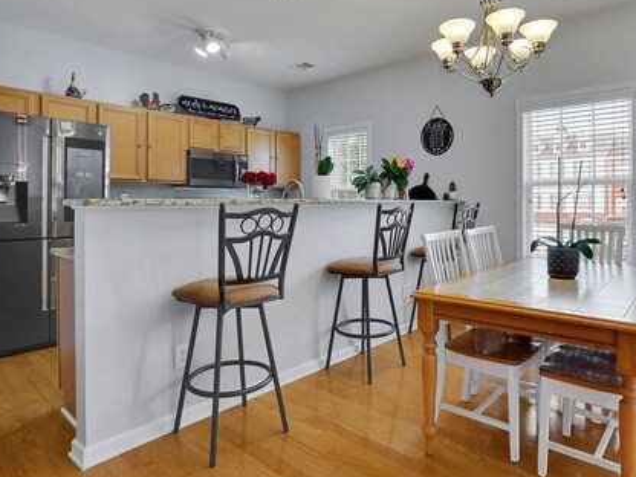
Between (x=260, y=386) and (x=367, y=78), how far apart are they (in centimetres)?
407

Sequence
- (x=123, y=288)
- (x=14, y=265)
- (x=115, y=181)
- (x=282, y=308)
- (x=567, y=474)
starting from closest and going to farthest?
1. (x=567, y=474)
2. (x=123, y=288)
3. (x=282, y=308)
4. (x=14, y=265)
5. (x=115, y=181)

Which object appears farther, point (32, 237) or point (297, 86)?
point (297, 86)

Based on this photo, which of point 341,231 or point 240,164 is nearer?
point 341,231

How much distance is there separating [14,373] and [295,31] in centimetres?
339

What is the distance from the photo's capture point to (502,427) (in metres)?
1.88

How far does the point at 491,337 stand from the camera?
221 centimetres

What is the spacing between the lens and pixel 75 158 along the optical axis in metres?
3.94

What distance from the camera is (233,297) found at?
6.91ft

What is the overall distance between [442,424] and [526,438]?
0.41 meters

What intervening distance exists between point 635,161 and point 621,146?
17 cm

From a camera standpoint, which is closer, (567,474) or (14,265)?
(567,474)

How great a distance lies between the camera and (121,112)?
180 inches

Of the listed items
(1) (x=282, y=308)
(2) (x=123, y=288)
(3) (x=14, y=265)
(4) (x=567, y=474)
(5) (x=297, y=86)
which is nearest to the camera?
(4) (x=567, y=474)

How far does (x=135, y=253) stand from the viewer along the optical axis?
2.24m

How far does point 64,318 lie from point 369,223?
1980 mm

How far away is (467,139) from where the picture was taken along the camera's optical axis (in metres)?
4.36

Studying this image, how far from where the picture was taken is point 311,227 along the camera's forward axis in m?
2.99

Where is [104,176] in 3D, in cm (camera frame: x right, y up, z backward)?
(-182, 55, -411)

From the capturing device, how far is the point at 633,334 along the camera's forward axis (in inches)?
55.7

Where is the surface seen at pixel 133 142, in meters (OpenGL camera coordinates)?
(-1.81, 0.97, -4.68)

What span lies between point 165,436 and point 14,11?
365 cm

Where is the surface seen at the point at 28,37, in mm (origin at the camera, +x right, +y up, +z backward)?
(-2592, 1834, -4279)
